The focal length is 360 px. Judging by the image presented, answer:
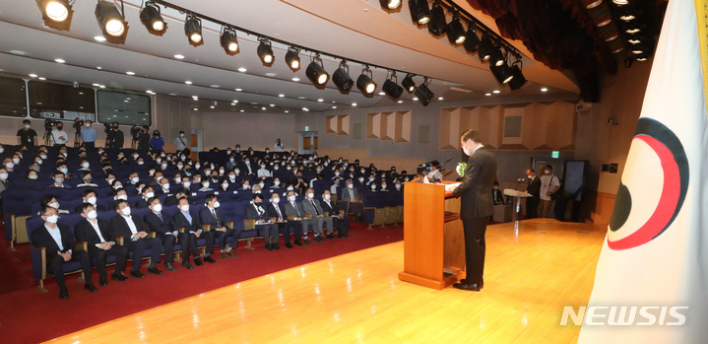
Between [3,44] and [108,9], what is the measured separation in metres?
5.22

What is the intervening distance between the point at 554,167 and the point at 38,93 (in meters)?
17.3

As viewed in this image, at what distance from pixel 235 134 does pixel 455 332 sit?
19.8 meters

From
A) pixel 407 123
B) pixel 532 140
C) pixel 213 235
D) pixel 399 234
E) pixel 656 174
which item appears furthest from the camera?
pixel 407 123

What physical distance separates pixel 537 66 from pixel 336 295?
20.9 ft

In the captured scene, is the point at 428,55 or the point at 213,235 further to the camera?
the point at 428,55

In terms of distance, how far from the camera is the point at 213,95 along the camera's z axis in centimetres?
1345

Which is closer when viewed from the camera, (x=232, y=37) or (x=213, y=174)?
(x=232, y=37)

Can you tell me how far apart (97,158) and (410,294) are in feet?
33.6

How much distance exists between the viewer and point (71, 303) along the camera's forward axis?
4113 millimetres

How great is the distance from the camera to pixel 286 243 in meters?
6.84

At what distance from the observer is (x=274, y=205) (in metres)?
7.20

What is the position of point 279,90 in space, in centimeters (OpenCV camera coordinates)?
(-256, -279, 1237)

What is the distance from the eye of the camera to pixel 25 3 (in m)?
5.30

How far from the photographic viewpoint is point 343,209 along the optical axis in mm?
8805

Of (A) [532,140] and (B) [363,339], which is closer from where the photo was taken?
(B) [363,339]

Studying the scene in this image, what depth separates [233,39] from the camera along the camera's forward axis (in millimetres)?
5801

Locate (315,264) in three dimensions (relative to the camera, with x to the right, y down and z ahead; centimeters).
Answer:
(-48, 115, 448)

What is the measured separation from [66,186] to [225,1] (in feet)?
15.9

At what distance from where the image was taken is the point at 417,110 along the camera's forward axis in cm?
1571

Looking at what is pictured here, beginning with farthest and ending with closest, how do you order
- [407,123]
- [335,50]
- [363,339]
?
[407,123], [335,50], [363,339]

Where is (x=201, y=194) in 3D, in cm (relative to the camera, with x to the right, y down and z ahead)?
(-299, 44, 710)

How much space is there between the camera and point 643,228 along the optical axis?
28.0 inches
